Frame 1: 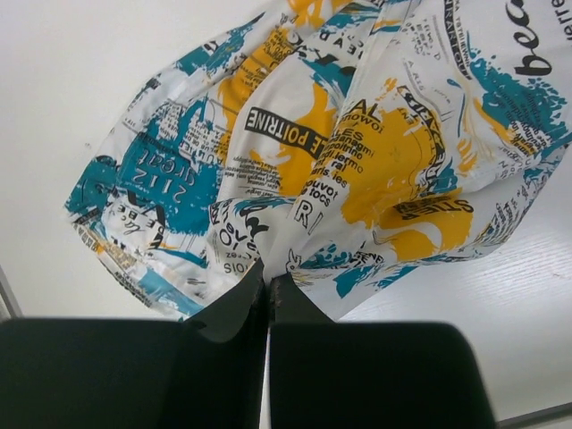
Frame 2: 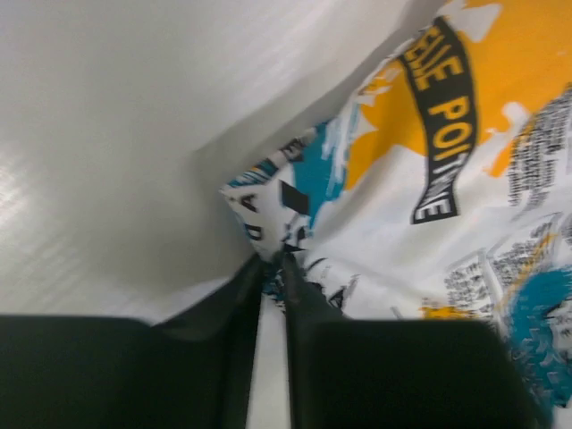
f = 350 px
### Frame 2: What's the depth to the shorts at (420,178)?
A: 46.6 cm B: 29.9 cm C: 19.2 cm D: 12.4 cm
D: 12.4 cm

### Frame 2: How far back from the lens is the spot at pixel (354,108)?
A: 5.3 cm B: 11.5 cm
B: 11.5 cm

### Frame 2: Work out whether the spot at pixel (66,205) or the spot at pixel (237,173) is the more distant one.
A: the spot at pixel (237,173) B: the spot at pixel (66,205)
A: the spot at pixel (237,173)

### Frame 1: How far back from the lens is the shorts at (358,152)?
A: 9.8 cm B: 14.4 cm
B: 14.4 cm

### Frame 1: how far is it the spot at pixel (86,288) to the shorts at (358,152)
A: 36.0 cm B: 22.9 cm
A: 36.0 cm

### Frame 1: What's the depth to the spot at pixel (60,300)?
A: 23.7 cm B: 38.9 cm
B: 38.9 cm

